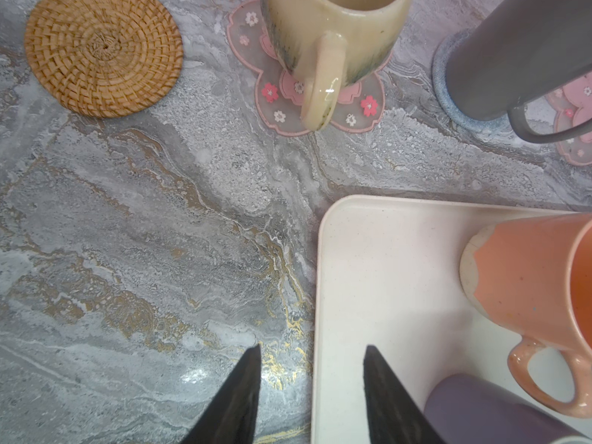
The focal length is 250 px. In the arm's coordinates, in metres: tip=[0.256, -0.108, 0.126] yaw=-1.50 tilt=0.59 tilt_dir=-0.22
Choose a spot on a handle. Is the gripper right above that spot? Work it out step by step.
Handle: pixel (528, 134)
Where the gripper would land: (283, 295)
Gap right in the picture ≈ 0.203 m
Gap up in the picture ≈ 0.126 m
Picture right, in the arm's axes = (cos(yaw), sin(yaw)) = (cos(-1.50), sin(-1.50)) = (0.071, -0.997)
Picture up, in the arm's axes = (-sin(yaw), cos(yaw)) = (0.997, 0.071)
Move = gap right × picture right + gap up × picture up = 0.203 × (0.071, -0.997) + 0.126 × (0.997, 0.071) = (0.140, -0.193) m
New position = tip + move = (0.256, -0.108) + (0.140, -0.193) = (0.396, -0.301) m
Distance to move = √(0.140² + (-0.193)²) = 0.238 m
Lined up (within 0.02 m)? 0.238 ≥ 0.02, so no
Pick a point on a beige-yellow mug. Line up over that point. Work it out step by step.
Beige-yellow mug: pixel (333, 36)
Where the gripper would land: (283, 295)
Gap right in the picture ≈ 0.022 m
Gap up in the picture ≈ 0.154 m
Picture right, in the arm's axes = (cos(yaw), sin(yaw)) = (cos(-1.50), sin(-1.50)) = (0.071, -0.997)
Picture up, in the arm's axes = (-sin(yaw), cos(yaw)) = (0.997, 0.071)
Move = gap right × picture right + gap up × picture up = 0.022 × (0.071, -0.997) + 0.154 × (0.997, 0.071) = (0.155, -0.011) m
New position = tip + move = (0.256, -0.108) + (0.155, -0.011) = (0.411, -0.119) m
Distance to move = √(0.155² + (-0.011)²) = 0.155 m
Lined up before moving (within 0.02 m)? 0.155 ≥ 0.02, so no
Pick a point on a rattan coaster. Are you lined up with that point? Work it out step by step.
Rattan coaster: pixel (103, 45)
Where the gripper would land: (283, 295)
Gap right in the picture ≈ -0.141 m
Gap up in the picture ≈ 0.184 m
Picture right, in the arm's axes = (cos(yaw), sin(yaw)) = (cos(-1.50), sin(-1.50)) = (0.071, -0.997)
Picture up, in the arm's axes = (-sin(yaw), cos(yaw)) = (0.997, 0.071)
Move = gap right × picture right + gap up × picture up = -0.141 × (0.071, -0.997) + 0.184 × (0.997, 0.071) = (0.173, 0.154) m
New position = tip + move = (0.256, -0.108) + (0.173, 0.154) = (0.429, 0.046) m
Distance to move = √(0.173² + 0.154²) = 0.232 m
Lined up (within 0.02 m)? 0.232 ≥ 0.02, so no
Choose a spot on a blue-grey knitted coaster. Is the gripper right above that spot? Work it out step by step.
Blue-grey knitted coaster: pixel (498, 124)
Where the gripper would land: (283, 295)
Gap right in the picture ≈ 0.218 m
Gap up in the picture ≈ 0.152 m
Picture right, in the arm's axes = (cos(yaw), sin(yaw)) = (cos(-1.50), sin(-1.50)) = (0.071, -0.997)
Picture up, in the arm's axes = (-sin(yaw), cos(yaw)) = (0.997, 0.071)
Move = gap right × picture right + gap up × picture up = 0.218 × (0.071, -0.997) + 0.152 × (0.997, 0.071) = (0.167, -0.207) m
New position = tip + move = (0.256, -0.108) + (0.167, -0.207) = (0.423, -0.315) m
Distance to move = √(0.167² + (-0.207)²) = 0.266 m
Lined up (within 0.02 m)? 0.266 ≥ 0.02, so no
